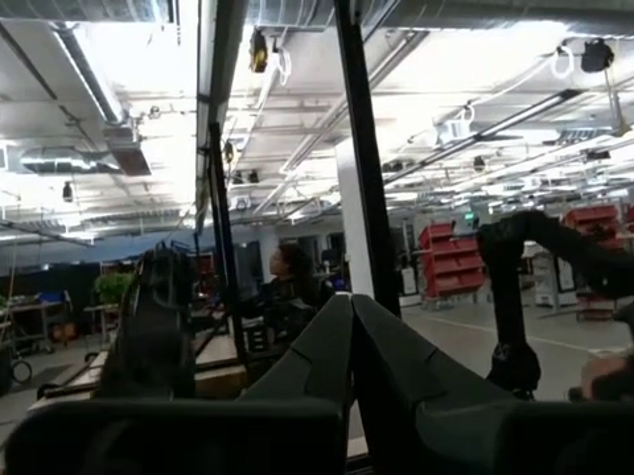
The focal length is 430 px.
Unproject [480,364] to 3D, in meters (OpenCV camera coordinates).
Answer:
(1.417, 1.109, 3.704)

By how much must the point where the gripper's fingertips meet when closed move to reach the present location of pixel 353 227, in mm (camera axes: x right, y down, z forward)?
(388, -127, 4614)

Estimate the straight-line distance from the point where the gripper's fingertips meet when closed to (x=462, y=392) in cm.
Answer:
5.1

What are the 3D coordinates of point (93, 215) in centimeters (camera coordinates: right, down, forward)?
(-283.6, -27.5, 537.9)

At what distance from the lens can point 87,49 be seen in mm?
2908

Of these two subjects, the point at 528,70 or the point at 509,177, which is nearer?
the point at 528,70

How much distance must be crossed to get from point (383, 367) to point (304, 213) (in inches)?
227.58

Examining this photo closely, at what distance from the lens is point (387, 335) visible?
0.264ft

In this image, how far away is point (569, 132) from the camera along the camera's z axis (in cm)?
547.4

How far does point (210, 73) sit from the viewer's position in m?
2.291

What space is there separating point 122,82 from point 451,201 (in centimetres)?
429.0

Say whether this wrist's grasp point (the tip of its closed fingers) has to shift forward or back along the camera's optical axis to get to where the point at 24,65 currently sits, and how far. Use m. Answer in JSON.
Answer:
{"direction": "forward", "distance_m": 3.237}

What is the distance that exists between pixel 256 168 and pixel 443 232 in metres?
2.642

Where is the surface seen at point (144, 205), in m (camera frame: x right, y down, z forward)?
(-2.251, -0.421, 5.565)

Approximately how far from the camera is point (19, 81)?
352.9cm

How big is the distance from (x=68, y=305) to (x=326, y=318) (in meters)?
6.013

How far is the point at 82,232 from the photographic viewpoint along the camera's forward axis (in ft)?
17.677

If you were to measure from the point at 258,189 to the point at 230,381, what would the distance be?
4345mm

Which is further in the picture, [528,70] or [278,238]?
[278,238]

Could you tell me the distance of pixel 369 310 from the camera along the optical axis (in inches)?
3.66

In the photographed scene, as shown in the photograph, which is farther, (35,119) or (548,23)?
(35,119)

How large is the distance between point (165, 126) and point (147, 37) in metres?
1.358

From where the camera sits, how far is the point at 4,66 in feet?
10.897

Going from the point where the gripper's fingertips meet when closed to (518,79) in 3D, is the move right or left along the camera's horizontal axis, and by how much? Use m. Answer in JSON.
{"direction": "right", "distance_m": 2.024}

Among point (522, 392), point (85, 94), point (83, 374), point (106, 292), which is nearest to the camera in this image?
point (522, 392)

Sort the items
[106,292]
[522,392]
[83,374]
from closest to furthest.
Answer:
[522,392]
[83,374]
[106,292]

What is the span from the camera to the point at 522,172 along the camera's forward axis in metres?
5.839
